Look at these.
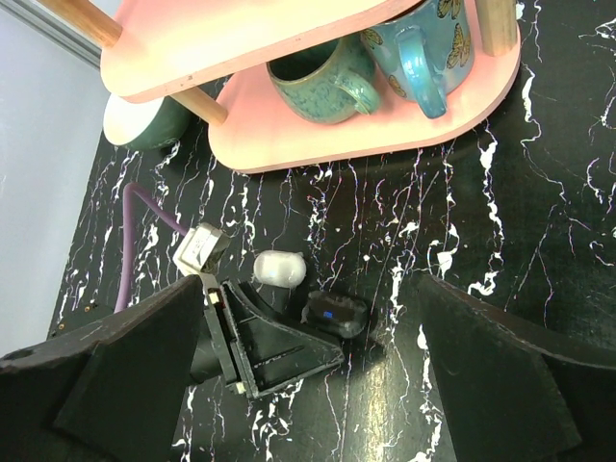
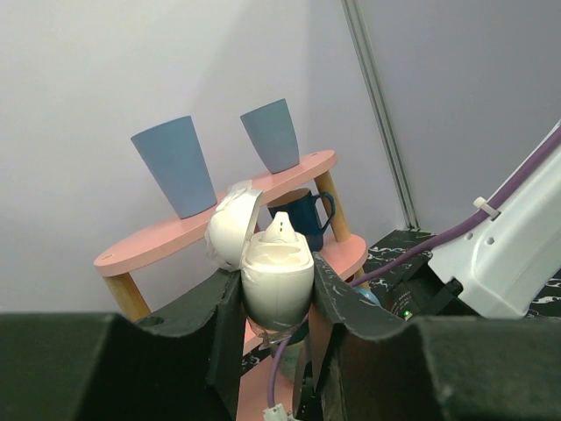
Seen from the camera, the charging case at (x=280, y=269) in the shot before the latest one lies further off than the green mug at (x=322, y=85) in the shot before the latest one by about 2.6in.
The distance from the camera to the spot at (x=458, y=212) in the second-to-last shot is 14.3in.
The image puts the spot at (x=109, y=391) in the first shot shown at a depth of 3.3in.
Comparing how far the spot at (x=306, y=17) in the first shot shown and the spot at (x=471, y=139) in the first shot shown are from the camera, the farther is the spot at (x=471, y=139) in the first shot shown.
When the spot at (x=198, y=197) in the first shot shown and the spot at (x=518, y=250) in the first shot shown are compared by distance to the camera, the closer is the spot at (x=518, y=250) in the first shot shown.
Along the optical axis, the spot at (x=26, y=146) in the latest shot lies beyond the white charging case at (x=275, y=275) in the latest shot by 18.4in.
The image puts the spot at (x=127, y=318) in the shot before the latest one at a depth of 4.0in.
